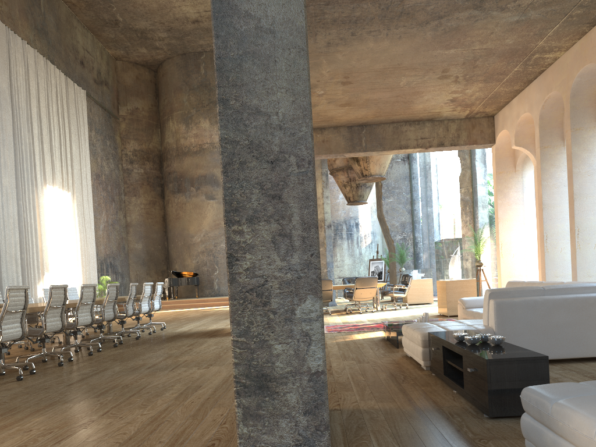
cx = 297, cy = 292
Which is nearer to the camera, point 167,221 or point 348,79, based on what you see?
point 348,79

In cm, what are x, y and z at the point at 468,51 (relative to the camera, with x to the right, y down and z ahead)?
(230, -325, 690)

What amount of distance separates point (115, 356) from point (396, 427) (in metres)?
5.06

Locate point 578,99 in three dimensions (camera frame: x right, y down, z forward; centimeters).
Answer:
(389, -267, 708)

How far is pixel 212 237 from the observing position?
23595 mm

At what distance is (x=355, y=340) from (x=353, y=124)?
188 inches

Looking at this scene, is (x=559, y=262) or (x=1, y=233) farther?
(x=1, y=233)

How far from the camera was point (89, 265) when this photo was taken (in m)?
19.3

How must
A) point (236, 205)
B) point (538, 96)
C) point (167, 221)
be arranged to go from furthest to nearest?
point (167, 221) > point (538, 96) > point (236, 205)

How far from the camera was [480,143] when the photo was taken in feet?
32.6

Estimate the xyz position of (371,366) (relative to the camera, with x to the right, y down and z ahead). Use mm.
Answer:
(739, 740, 5133)

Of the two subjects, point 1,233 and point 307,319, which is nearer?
point 307,319

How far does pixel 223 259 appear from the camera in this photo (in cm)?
2367

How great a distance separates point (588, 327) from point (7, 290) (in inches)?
228

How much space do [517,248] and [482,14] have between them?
5.21m

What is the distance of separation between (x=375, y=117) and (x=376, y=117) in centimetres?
3

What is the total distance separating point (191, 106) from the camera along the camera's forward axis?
23500mm

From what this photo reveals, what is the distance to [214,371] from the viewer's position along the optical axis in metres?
5.39

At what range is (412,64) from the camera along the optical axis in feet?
23.7

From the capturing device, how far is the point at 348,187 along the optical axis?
18984mm

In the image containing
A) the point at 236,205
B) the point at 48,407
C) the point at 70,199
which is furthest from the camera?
the point at 70,199

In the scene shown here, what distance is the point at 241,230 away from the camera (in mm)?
2423

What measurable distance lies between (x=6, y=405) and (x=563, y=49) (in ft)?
26.0
